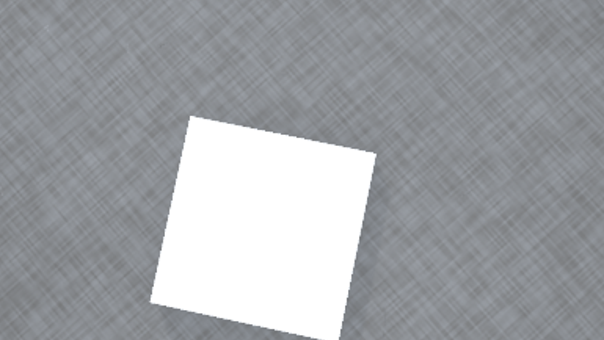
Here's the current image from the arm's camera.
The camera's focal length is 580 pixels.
[request] The tile located at (264, 229) — depth?
(a) 15 inches
(b) 3 inches
(c) 31 inches
(d) 7 inches
[reply] d
[request] How much distance separates the camera from the point at (537, 137)?
(a) 12 inches
(b) 7 inches
[reply] b
[request] What's the camera depth reading for the point at (452, 179)?
(a) 12 inches
(b) 7 inches
(c) 40 inches
(d) 22 inches
[reply] b
[request] Measure the point at (308, 11) to the tile located at (264, 229), straight line.
(a) 3 inches
(b) 1 inch
[reply] a
[request] Depth of the point at (308, 11) from the viewer?
(a) 4 inches
(b) 7 inches
[reply] b
[request] Estimate the true distance between the point at (394, 18) and the point at (537, 137).
(a) 5 inches
(b) 2 inches
[reply] b
